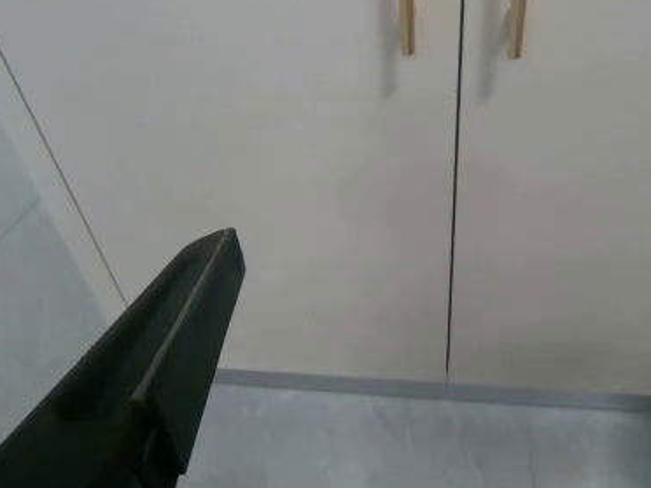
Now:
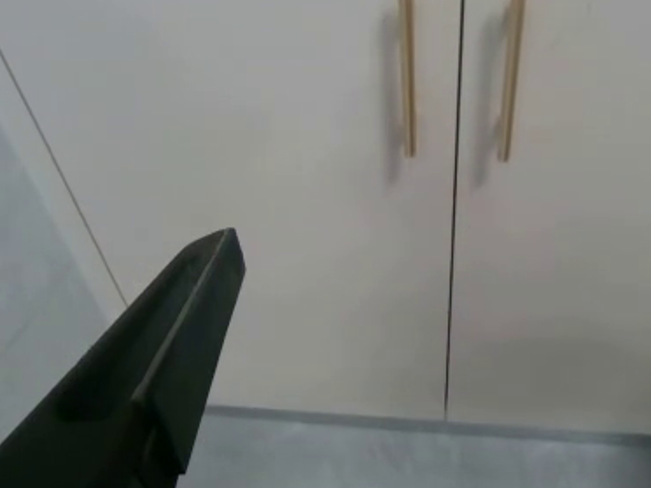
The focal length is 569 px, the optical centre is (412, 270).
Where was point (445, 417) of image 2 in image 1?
[446, 378]
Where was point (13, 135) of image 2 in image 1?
out of view
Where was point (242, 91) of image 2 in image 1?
out of view
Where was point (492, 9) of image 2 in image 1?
out of view
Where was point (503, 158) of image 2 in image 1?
[512, 58]
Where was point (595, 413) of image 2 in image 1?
[609, 374]
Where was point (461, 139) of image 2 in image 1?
[465, 41]
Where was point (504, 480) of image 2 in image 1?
[510, 449]
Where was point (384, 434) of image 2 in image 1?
[381, 402]
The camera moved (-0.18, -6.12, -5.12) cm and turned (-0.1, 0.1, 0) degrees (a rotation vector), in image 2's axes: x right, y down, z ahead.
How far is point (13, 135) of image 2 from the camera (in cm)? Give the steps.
Match in image 1: out of view, so can't triangulate
Estimated depth ≈ 50.4 cm
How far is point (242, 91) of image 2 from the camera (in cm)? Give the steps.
Match in image 1: out of view, so can't triangulate
Estimated depth ≈ 45.2 cm
